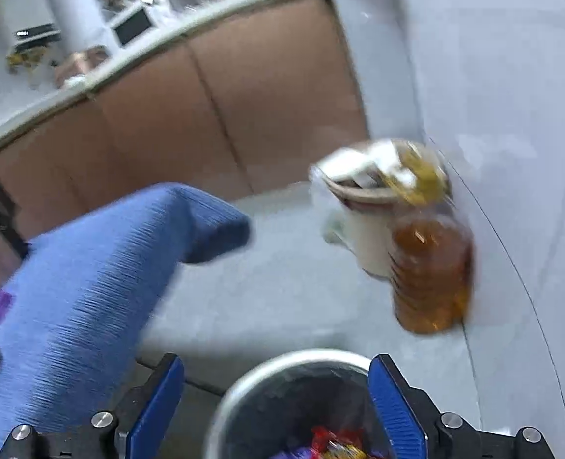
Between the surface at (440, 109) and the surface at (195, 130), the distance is 78cm.
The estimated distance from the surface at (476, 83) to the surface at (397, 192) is 23cm.
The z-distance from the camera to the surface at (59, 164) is 78cm.
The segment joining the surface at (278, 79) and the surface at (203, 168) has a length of 43cm.
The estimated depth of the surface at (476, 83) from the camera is 32cm.
